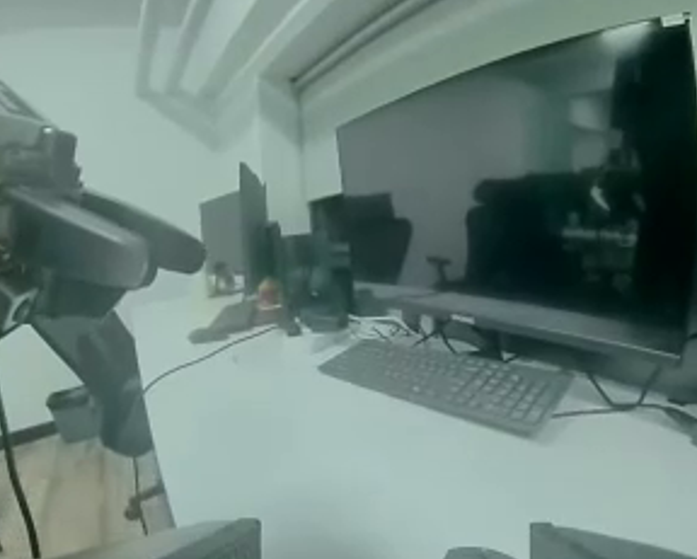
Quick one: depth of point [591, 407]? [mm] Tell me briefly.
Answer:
Around 421 mm.
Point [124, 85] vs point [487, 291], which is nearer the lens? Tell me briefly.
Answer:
Point [487, 291] is nearer the lens.
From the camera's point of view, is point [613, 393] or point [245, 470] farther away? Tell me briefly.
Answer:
Looks like point [613, 393].
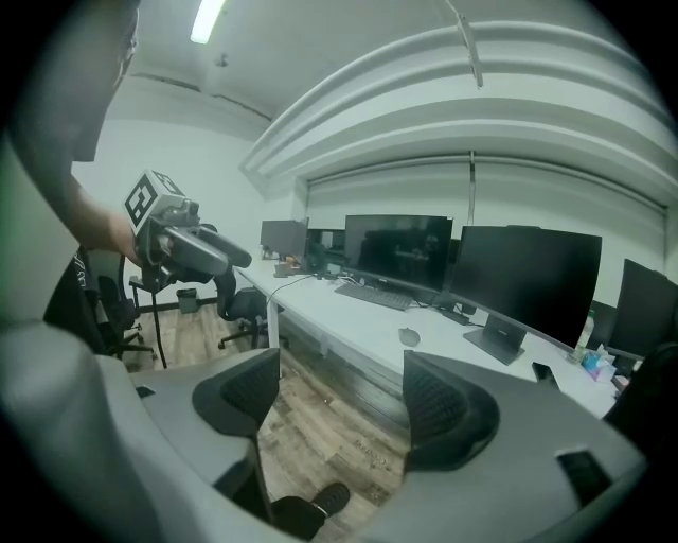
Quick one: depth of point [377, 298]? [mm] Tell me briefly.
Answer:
Around 813 mm.
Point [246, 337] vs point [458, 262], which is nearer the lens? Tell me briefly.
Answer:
Point [458, 262] is nearer the lens.
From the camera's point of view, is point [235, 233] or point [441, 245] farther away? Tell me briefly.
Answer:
Looks like point [235, 233].
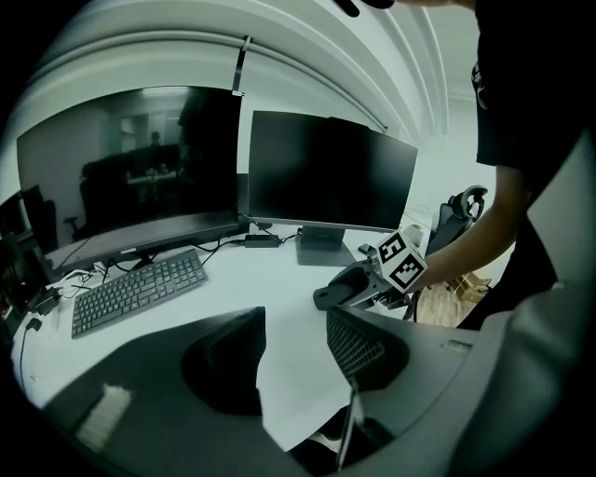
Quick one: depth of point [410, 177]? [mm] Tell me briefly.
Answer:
Around 390 mm.
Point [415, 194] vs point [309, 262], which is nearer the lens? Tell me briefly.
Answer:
Point [309, 262] is nearer the lens.
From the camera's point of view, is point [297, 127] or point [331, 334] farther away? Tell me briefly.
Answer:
Looks like point [297, 127].
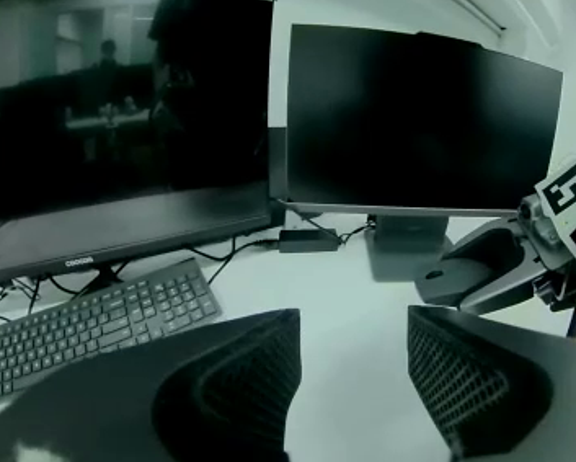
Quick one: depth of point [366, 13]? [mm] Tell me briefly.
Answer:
Around 684 mm.
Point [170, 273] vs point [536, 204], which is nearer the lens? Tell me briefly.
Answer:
Point [536, 204] is nearer the lens.
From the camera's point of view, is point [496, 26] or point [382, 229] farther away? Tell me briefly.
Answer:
Looks like point [496, 26].
